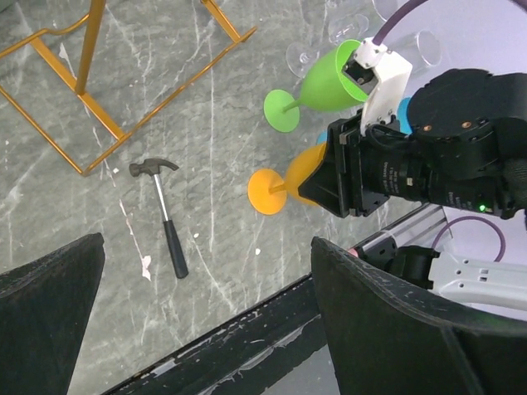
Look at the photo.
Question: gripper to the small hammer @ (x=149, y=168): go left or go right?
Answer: Confirmed: left.

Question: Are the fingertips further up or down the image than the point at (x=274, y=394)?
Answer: The fingertips are further up in the image.

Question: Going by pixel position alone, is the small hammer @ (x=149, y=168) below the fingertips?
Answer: No.

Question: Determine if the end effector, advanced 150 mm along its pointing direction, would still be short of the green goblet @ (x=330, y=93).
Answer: yes

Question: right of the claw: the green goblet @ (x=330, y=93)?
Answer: yes

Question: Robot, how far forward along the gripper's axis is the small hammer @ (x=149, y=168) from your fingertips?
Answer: About 10.0 in.

